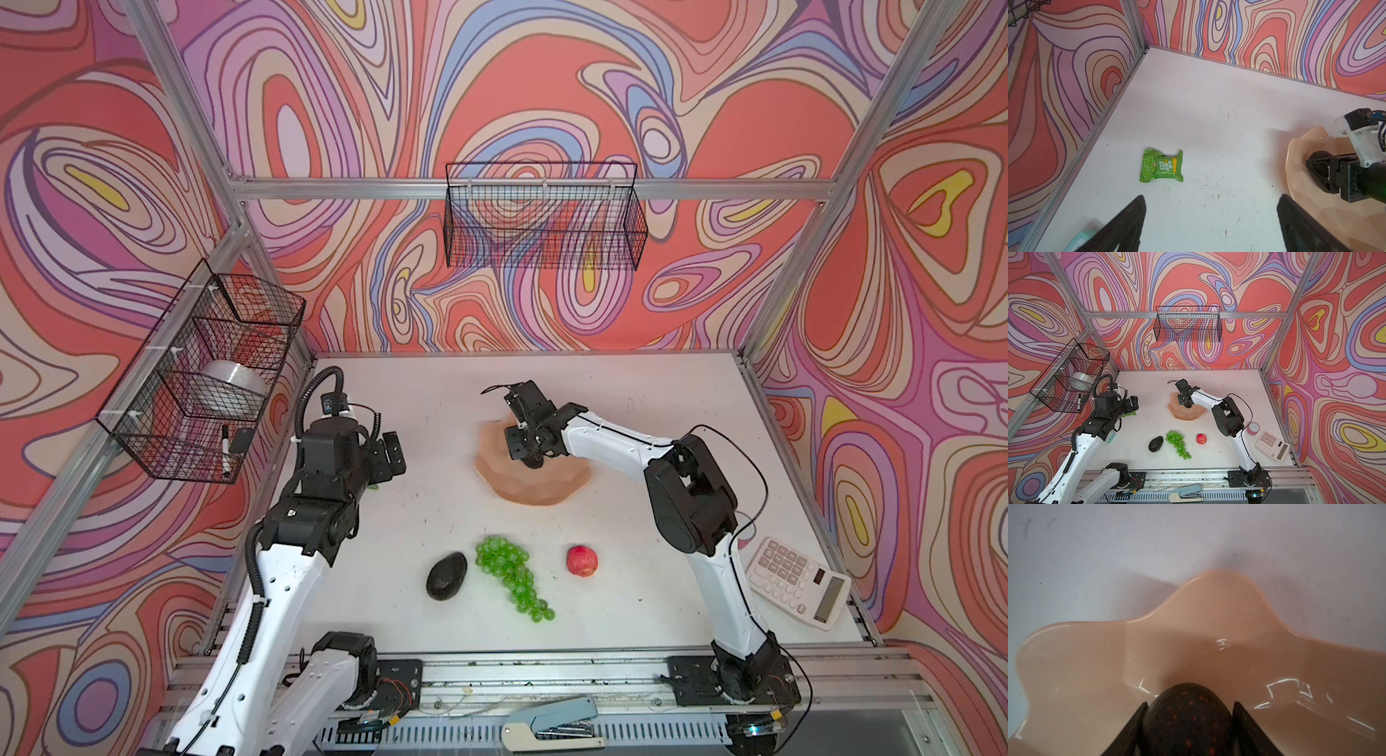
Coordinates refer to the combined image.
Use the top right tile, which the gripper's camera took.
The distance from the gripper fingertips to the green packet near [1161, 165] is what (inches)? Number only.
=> 9.5
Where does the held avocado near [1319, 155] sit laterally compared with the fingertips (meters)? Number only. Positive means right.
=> 0.266
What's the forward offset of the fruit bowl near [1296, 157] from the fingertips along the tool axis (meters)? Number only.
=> 0.215
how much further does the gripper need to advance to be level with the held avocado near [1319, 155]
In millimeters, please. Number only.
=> 209
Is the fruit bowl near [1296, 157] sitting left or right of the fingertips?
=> right
